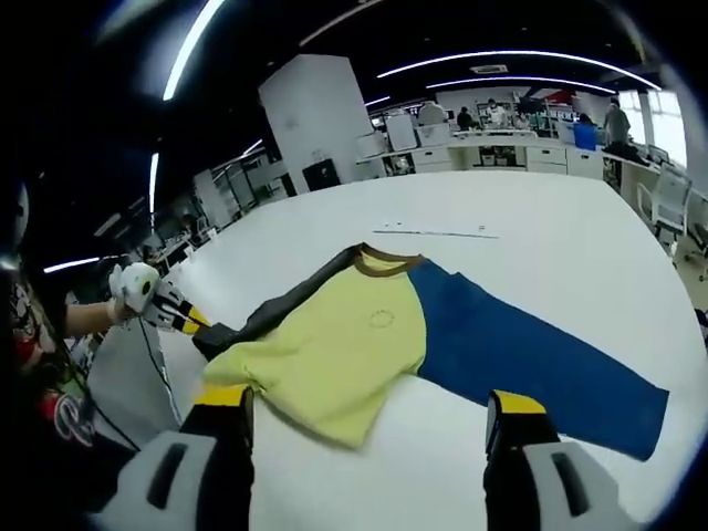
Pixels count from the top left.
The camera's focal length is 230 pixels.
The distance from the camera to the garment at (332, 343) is 11.3 inches.
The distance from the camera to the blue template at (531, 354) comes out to 7.5 inches.
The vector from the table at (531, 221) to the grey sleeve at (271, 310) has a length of 21.5 inches.
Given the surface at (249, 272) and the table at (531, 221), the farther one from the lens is the surface at (249, 272).
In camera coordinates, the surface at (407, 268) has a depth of 15.0 inches.
